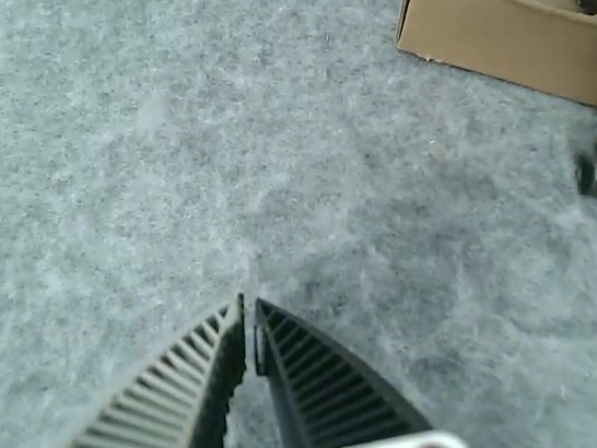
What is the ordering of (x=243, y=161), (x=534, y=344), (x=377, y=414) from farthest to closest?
(x=243, y=161) > (x=534, y=344) > (x=377, y=414)

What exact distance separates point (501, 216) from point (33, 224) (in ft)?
0.521

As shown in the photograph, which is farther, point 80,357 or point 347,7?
point 347,7

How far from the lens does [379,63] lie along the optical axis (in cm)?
19.0

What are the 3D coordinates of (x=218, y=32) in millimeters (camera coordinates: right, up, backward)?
(-32, 76, -198)

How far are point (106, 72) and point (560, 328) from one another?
184 mm

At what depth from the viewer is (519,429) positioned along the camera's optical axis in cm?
13.9

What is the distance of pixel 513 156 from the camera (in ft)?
0.563

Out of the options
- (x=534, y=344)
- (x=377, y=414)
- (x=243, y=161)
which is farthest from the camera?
(x=243, y=161)

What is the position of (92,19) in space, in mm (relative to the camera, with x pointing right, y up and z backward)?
(-84, 83, -202)

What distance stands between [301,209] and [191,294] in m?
0.046

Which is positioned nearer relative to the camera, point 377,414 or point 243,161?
point 377,414

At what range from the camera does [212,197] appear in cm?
17.1

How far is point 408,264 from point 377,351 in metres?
0.030

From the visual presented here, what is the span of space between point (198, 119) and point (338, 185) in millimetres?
58

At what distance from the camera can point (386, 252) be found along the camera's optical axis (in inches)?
6.32

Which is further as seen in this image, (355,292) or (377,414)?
(355,292)

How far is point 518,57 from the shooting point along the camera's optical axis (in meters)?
0.179

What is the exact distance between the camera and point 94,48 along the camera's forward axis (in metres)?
0.198

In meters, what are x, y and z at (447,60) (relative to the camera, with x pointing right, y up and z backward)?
(0.056, 0.062, -0.188)

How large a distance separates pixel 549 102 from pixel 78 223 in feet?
0.568

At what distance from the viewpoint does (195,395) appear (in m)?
0.093

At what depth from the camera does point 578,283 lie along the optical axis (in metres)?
0.152
